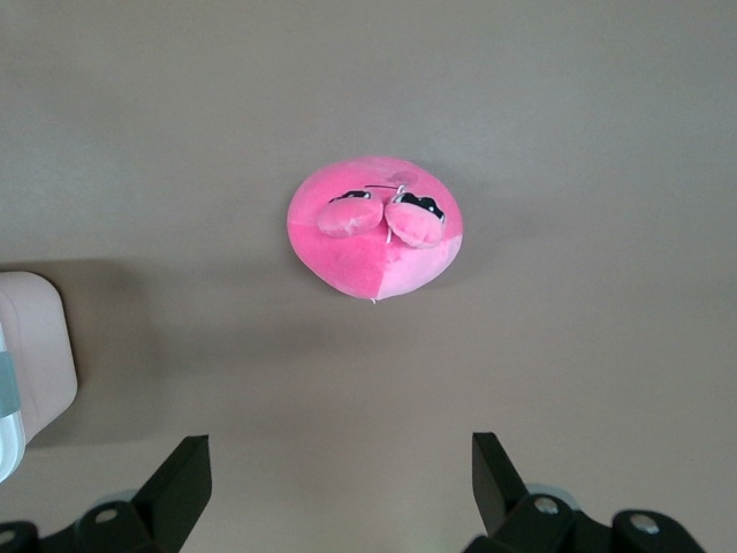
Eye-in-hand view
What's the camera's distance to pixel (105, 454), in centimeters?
62.3 cm

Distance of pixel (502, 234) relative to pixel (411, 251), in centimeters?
18.9 cm

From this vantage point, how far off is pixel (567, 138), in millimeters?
542 mm

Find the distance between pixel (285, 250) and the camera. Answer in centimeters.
57.1 cm

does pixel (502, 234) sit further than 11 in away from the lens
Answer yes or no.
Yes

